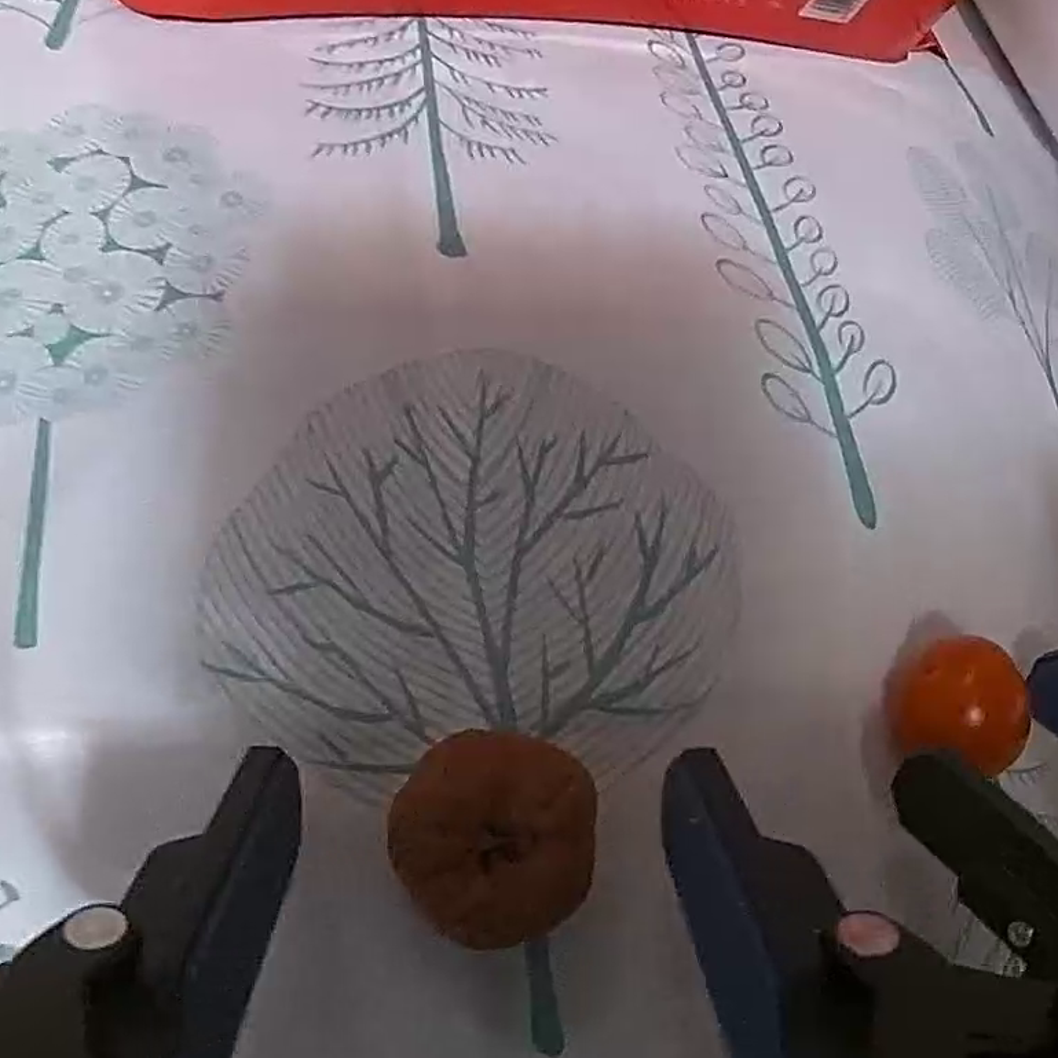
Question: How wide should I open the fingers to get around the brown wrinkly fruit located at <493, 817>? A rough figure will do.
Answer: Approximately 3 cm.

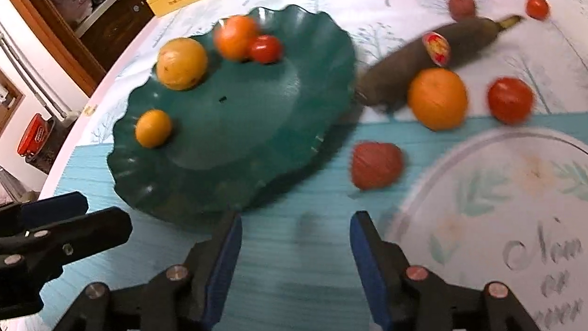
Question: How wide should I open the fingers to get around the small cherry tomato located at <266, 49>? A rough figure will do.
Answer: Approximately 3 cm.

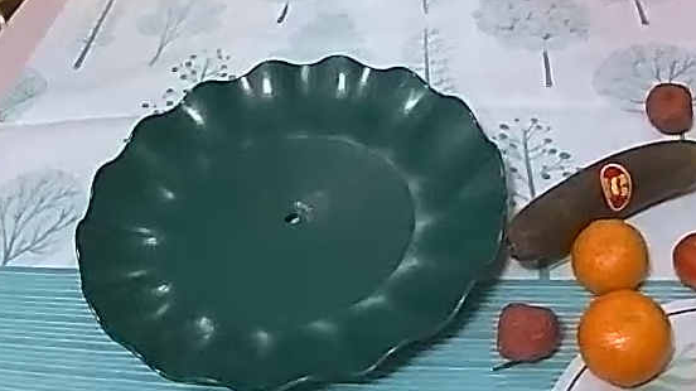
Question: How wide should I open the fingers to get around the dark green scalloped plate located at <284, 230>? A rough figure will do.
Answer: Approximately 24 cm.

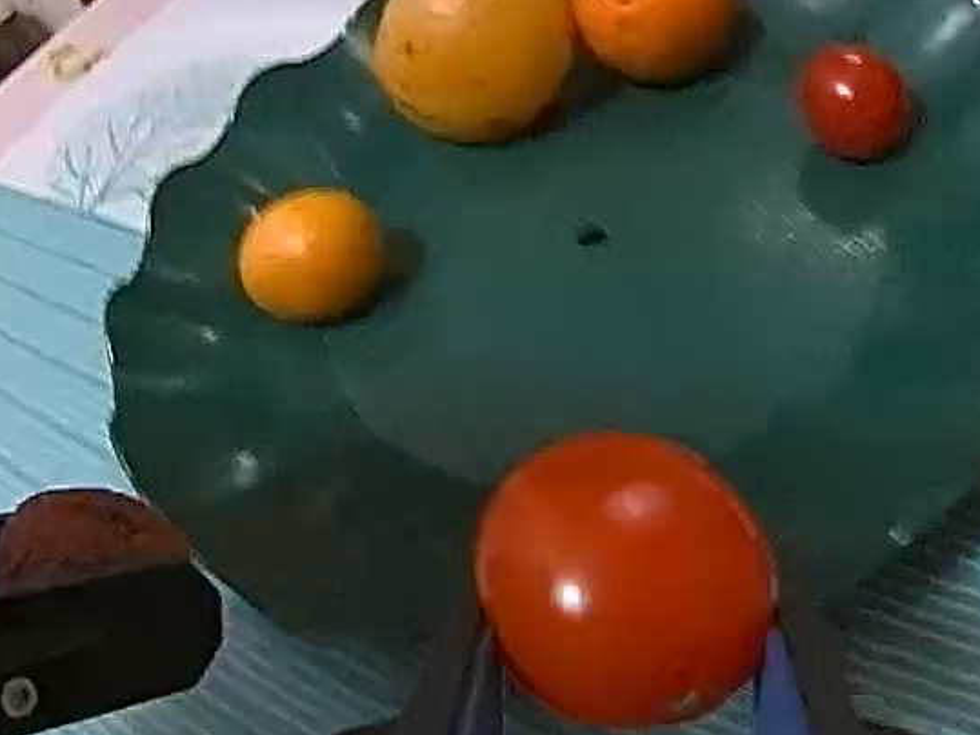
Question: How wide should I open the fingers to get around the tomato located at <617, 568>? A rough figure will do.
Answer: Approximately 3 cm.

